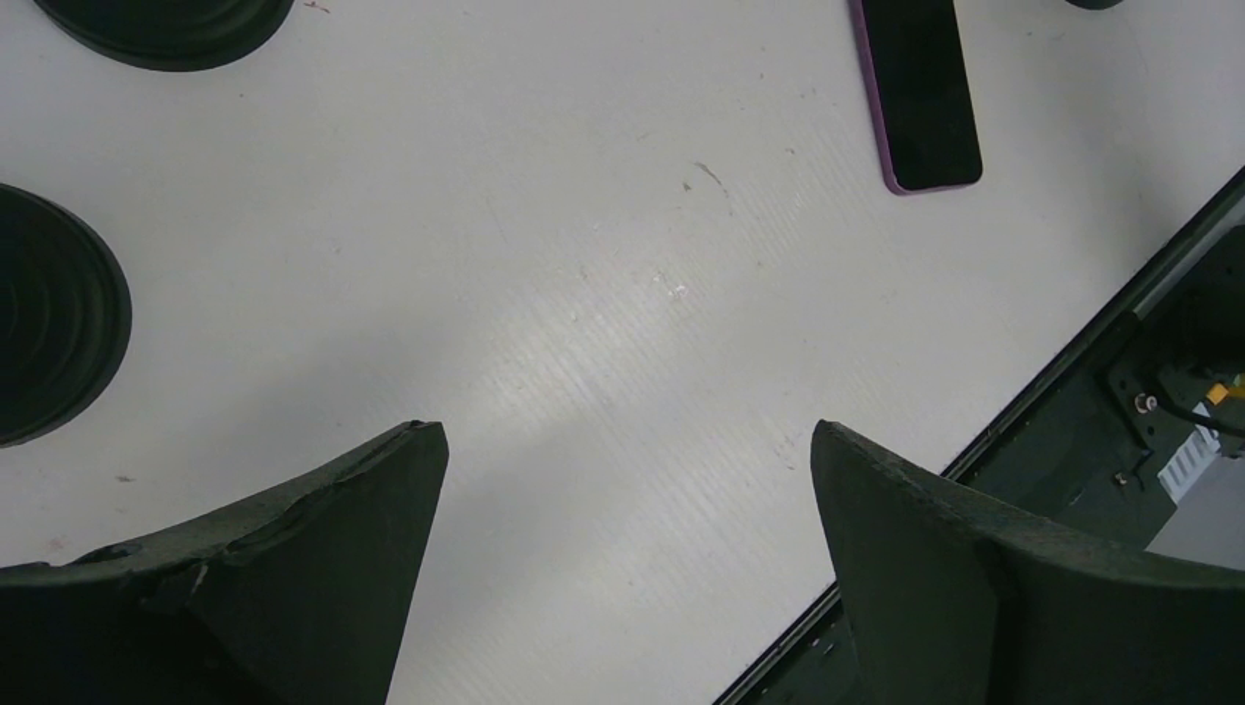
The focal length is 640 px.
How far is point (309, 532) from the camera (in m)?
0.089
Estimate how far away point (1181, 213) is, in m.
0.466
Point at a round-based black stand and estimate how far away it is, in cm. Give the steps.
Pixel: (62, 282)
Edge pixels: (65, 210), (65, 422)
Size in the image = 422 − 210 = 212 px
Physical size ≈ 9.2 cm
Depth = focal length × physical size ÷ size in the image = 640 × 9.2 ÷ 212 = 27.8 cm
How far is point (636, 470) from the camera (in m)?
0.342
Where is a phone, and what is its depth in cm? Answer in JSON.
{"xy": [905, 28], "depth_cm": 39.5}
